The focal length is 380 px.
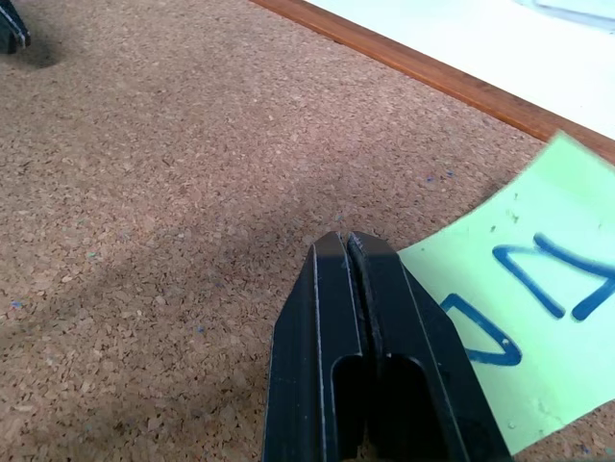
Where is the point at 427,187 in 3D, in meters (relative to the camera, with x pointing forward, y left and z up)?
(0.123, -0.041, 0.014)

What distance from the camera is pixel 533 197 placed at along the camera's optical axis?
11.6cm

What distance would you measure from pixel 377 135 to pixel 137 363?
105mm

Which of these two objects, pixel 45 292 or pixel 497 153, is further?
pixel 497 153

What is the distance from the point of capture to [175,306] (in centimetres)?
9.2

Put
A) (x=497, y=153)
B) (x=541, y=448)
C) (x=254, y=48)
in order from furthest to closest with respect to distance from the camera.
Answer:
(x=254, y=48)
(x=497, y=153)
(x=541, y=448)

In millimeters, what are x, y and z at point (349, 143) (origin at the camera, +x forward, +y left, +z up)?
(133, -17, 30)

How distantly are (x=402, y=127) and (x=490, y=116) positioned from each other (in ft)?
0.129

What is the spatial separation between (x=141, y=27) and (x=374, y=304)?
0.564ft

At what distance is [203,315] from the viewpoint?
9.2 centimetres

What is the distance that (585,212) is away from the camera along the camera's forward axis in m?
0.108

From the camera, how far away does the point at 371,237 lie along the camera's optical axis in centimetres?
9.5

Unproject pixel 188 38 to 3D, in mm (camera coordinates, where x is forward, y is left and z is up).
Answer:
(169, 51, 87)

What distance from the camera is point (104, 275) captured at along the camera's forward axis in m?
0.096

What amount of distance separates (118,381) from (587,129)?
180 millimetres

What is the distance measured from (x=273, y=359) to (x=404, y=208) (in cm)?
7.0

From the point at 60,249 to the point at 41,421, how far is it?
4.3 cm

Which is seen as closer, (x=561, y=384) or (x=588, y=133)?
(x=561, y=384)

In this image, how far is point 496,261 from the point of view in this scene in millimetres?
100

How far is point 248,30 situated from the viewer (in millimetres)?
177

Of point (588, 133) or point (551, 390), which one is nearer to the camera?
point (551, 390)

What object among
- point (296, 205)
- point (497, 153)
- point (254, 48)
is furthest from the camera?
point (254, 48)

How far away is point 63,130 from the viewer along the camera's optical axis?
0.416ft
